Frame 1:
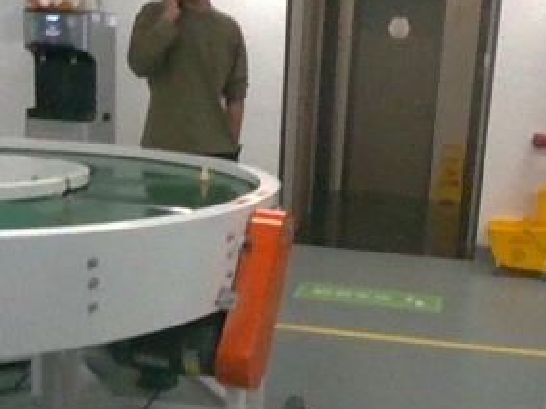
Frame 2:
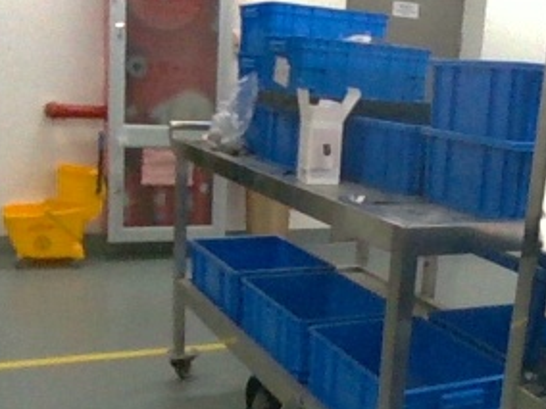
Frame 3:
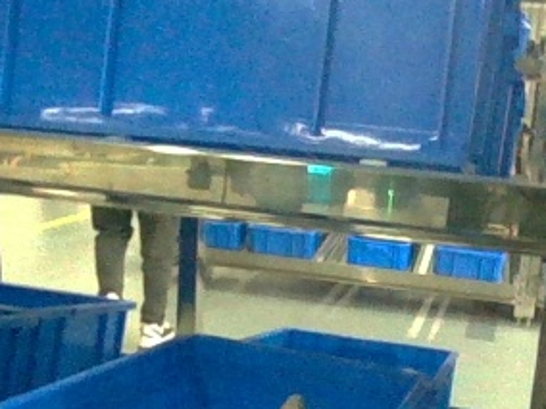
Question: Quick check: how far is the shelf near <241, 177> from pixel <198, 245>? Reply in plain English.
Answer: Straight line: 0.86 m.

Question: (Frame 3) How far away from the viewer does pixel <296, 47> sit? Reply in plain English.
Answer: Estimated at 0.65 m.

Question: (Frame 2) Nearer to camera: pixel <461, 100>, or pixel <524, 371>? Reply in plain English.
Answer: That would be pixel <524, 371>.

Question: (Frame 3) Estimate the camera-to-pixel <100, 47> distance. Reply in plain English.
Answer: Pixel <100, 47> sits about 0.71 m away.

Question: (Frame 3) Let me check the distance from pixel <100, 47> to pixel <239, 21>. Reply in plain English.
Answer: My estimate is 0.13 m.

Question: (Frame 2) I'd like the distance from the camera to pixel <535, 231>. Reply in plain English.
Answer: That's 1.19 m.

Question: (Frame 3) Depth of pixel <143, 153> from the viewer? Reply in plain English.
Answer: Around 0.62 m.

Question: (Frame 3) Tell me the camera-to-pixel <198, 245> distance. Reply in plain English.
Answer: Maybe 1.44 m.

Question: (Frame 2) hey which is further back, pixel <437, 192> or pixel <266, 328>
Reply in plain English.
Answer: Pixel <266, 328> is the more distant one.

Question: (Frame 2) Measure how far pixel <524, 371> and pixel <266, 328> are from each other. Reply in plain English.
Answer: Approximately 1.03 m.

